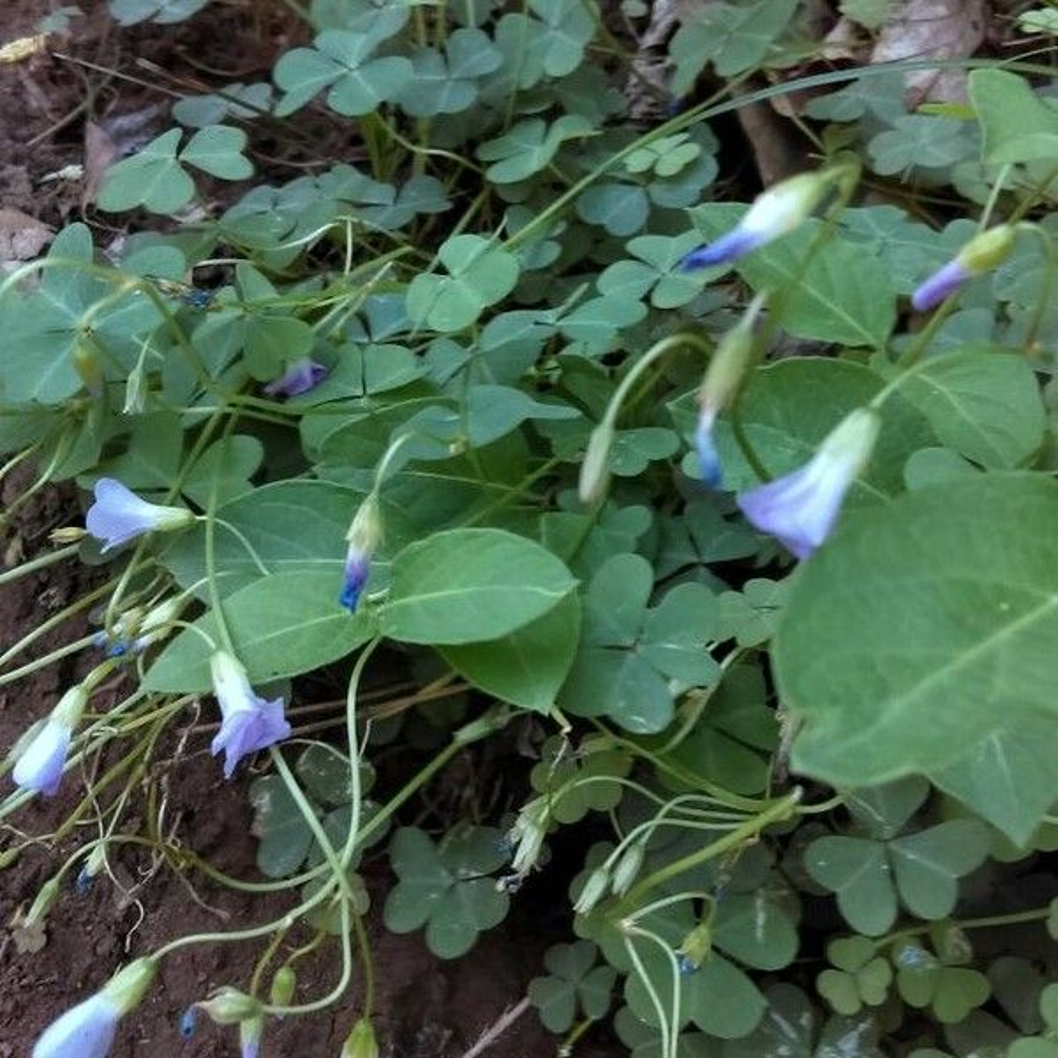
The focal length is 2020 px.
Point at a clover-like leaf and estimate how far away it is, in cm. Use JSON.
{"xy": [447, 887], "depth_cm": 33.2}
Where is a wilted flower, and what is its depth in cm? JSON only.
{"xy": [813, 487], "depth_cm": 24.0}
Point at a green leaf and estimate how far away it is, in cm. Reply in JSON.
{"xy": [267, 633], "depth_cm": 30.2}
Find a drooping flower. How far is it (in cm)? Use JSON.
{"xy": [723, 388], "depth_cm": 24.9}
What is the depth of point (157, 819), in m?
0.343
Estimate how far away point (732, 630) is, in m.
0.312
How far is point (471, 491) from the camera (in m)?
0.334
